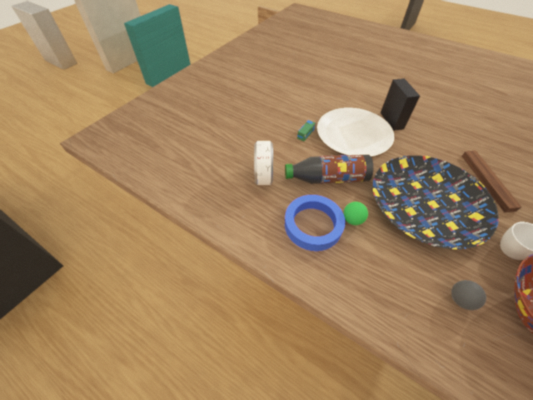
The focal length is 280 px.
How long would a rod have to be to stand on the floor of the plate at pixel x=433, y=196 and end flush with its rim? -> 2.2cm.
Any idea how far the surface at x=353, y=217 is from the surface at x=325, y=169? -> 10.8cm.
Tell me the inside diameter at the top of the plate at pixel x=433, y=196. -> 21.7cm.
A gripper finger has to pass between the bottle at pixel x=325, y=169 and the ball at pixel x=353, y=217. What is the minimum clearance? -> 5.7cm.
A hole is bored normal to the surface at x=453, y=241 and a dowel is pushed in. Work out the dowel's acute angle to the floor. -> 61°.
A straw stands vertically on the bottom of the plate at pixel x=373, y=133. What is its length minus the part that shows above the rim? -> 1.0cm.
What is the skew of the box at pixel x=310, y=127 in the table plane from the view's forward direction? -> 33°.
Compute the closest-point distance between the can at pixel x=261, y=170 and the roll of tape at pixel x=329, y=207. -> 5.7cm.
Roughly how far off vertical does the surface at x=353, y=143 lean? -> 90°.
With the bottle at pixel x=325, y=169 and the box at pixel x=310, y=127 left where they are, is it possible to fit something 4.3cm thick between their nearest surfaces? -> Yes.
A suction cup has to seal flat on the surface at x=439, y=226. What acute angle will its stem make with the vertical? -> 0°.
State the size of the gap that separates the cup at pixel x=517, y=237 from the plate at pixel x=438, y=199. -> 1.4cm.
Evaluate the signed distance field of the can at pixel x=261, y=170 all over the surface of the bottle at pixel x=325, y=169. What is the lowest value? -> 2.5cm.
